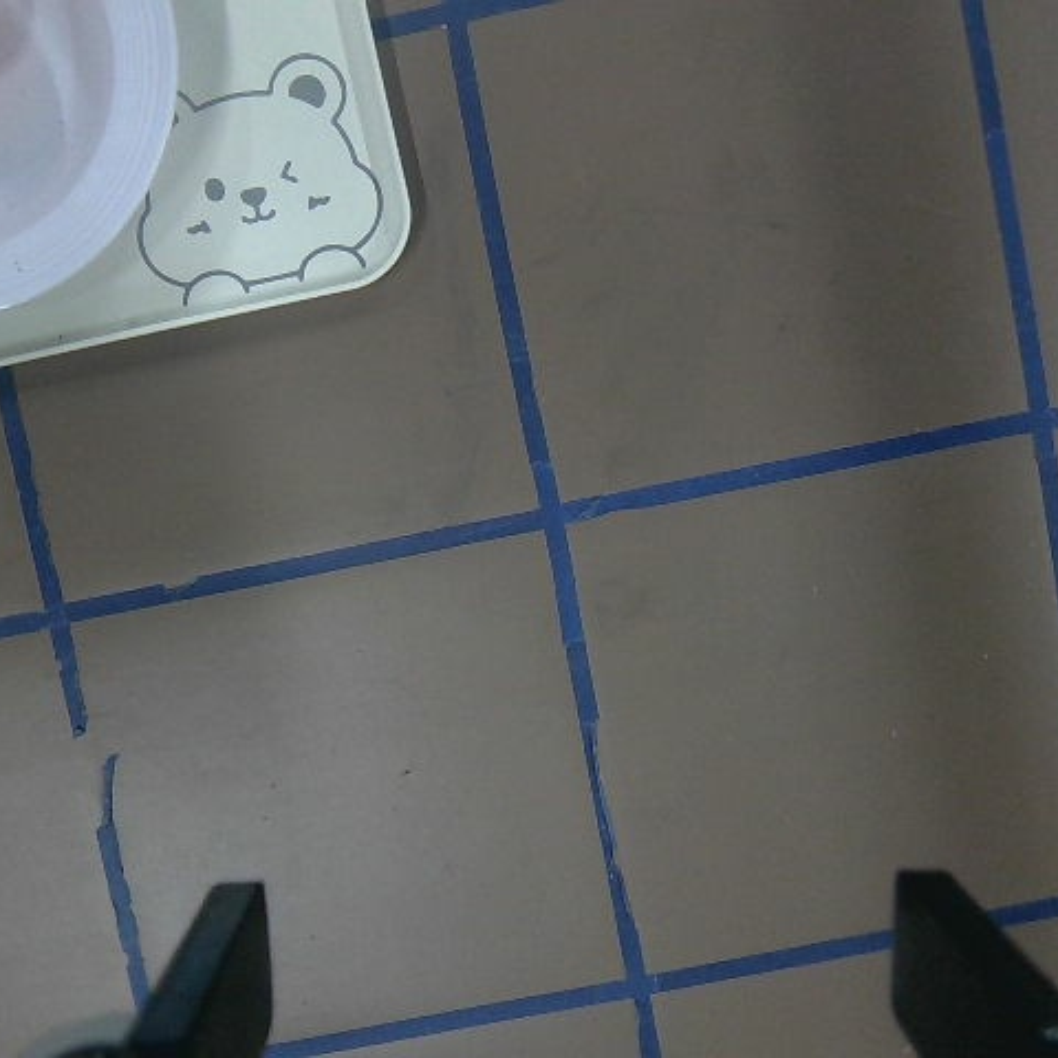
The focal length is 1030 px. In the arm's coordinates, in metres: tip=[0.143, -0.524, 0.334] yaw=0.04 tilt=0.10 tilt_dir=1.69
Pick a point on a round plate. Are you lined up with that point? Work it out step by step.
Round plate: pixel (62, 166)
Where the gripper would land: (532, 639)
Gap right in the image ≈ -0.214 m
Gap up in the image ≈ 0.226 m
Image right, in the arm's axes = (cos(yaw), sin(yaw)) = (cos(0.04), sin(0.04)) = (0.999, 0.040)
Image up, in the arm's axes = (-sin(yaw), cos(yaw)) = (-0.040, 0.999)
Move = gap right × image right + gap up × image up = -0.214 × (0.999, 0.040) + 0.226 × (-0.040, 0.999) = (-0.223, 0.217) m
New position = tip + move = (0.143, -0.524) + (-0.223, 0.217) = (-0.080, -0.307) m
Length of the move = √((-0.223)² + 0.217²) = 0.311 m
Lined up (within 0.02 m)? 0.311 ≥ 0.02, so no
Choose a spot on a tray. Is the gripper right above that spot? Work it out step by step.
Tray: pixel (120, 300)
Where the gripper would land: (532, 639)
Gap right in the image ≈ -0.191 m
Gap up in the image ≈ 0.164 m
Image right, in the arm's axes = (cos(yaw), sin(yaw)) = (cos(0.04), sin(0.04)) = (0.999, 0.040)
Image up, in the arm's axes = (-sin(yaw), cos(yaw)) = (-0.040, 0.999)
Move = gap right × image right + gap up × image up = -0.191 × (0.999, 0.040) + 0.164 × (-0.040, 0.999) = (-0.197, 0.156) m
New position = tip + move = (0.143, -0.524) + (-0.197, 0.156) = (-0.054, -0.368) m
Length of the move = √((-0.197)² + 0.156²) = 0.251 m
Lined up (within 0.02 m)? 0.251 ≥ 0.02, so no
